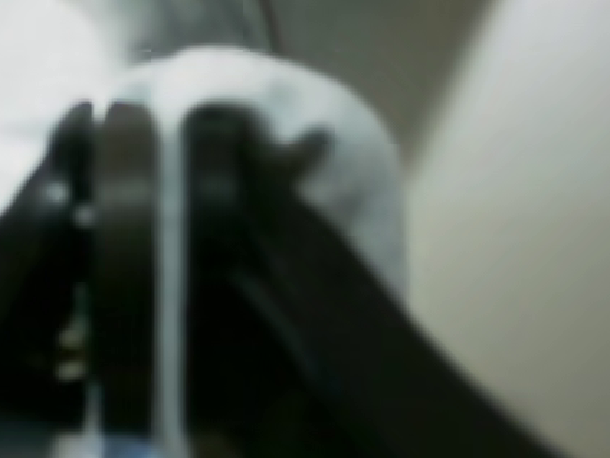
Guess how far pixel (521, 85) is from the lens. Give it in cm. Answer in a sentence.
Pixel (521, 85) has a depth from the camera of 17.6 cm.
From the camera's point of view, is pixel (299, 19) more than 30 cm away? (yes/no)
no
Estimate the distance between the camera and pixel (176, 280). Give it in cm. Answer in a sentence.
From the viewpoint of this photo, pixel (176, 280) is 9.3 cm away.
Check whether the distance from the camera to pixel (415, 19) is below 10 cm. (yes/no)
no
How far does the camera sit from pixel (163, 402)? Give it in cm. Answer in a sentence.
Pixel (163, 402) appears at a camera distance of 9.8 cm.
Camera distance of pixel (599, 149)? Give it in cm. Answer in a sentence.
From the lens, pixel (599, 149) is about 17.5 cm away.
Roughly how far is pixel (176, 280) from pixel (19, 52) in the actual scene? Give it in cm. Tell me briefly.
Straight-line distance, pixel (176, 280) to pixel (19, 52): 12.2 cm.
